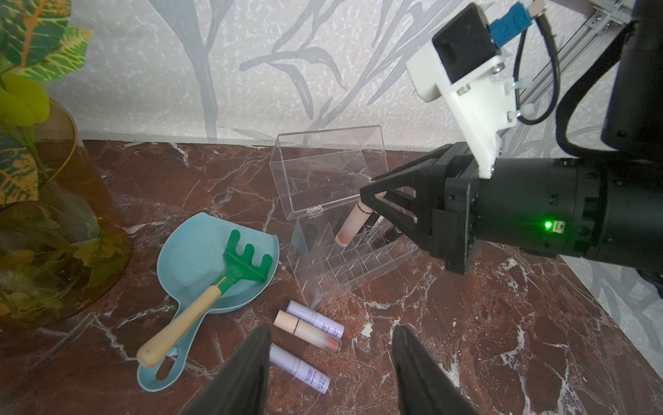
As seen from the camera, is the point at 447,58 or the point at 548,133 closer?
the point at 447,58

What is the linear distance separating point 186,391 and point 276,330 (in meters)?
0.105

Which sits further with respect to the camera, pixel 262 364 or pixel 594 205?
pixel 594 205

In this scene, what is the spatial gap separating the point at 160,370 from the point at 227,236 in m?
0.165

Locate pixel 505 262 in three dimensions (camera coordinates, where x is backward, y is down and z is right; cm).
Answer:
(-50.2, 11.3, 37.9)

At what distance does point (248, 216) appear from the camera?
38.8 cm

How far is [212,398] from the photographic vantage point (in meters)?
0.061

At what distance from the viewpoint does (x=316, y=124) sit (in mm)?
546

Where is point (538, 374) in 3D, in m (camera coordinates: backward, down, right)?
(-0.373, 0.254, 0.335)

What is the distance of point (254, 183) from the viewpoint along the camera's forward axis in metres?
0.430

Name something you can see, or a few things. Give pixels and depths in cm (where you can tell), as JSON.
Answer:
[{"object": "organizer", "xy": [358, 276]}, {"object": "pink lipstick", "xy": [353, 224], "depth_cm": 26.1}]

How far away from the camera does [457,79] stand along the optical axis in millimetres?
144

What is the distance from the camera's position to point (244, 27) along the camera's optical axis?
37.0cm

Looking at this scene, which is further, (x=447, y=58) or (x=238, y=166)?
(x=238, y=166)

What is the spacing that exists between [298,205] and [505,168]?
0.221 meters

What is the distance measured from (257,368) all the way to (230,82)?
46.1 cm

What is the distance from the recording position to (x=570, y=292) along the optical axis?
506mm

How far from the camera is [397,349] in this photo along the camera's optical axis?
0.290 ft
